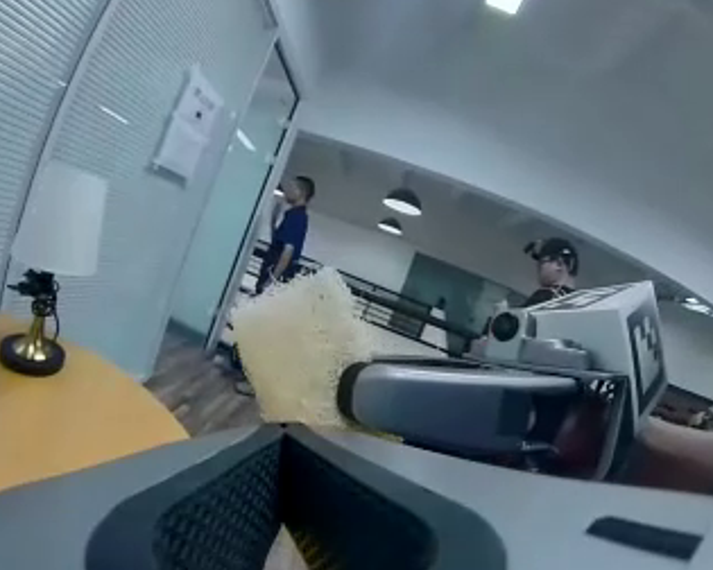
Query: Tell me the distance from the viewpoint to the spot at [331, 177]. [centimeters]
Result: Roughly 410 cm.
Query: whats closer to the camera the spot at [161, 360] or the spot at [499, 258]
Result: The spot at [161, 360], I think.
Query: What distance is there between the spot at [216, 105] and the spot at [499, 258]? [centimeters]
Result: Close to 375 cm.
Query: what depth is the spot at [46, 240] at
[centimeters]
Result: Maybe 39 cm.
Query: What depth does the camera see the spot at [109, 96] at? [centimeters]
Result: The camera is 82 cm from the spot at [109, 96].
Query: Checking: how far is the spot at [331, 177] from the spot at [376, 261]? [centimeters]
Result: roughly 118 cm
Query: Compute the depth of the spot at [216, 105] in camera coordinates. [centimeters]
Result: 143 cm from the camera.
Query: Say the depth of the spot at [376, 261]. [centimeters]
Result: Looks like 429 cm.
